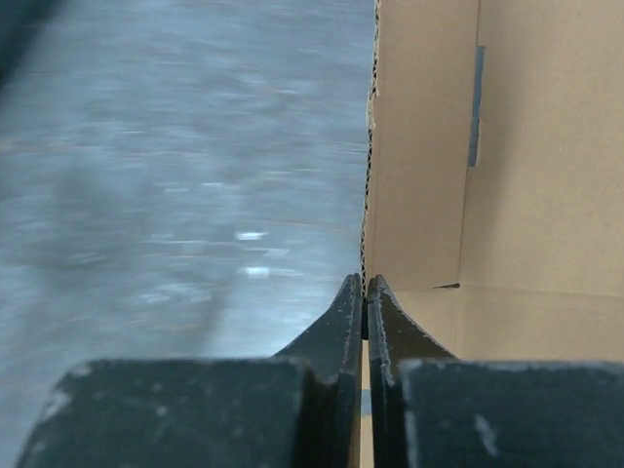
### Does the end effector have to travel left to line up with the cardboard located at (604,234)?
no

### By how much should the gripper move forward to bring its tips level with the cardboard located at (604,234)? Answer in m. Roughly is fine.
roughly 0.07 m

